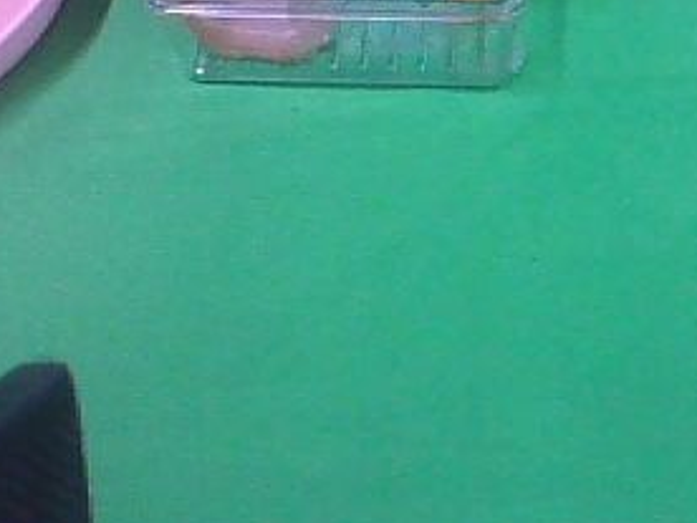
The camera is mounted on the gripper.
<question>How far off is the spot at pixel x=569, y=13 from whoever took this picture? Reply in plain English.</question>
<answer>Somewhere near 472mm.</answer>
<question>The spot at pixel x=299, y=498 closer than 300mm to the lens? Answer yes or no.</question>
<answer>no</answer>
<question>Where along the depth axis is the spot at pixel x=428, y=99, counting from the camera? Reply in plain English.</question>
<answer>I'd say 455mm.</answer>
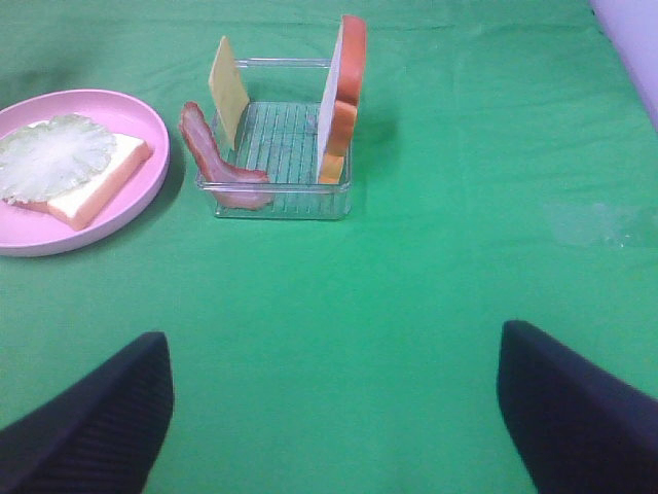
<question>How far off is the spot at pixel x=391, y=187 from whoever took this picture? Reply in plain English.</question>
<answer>Somewhere near 487mm.</answer>
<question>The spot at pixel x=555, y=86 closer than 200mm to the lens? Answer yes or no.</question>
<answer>no</answer>
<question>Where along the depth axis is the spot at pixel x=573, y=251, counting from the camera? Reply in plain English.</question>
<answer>I'd say 437mm.</answer>
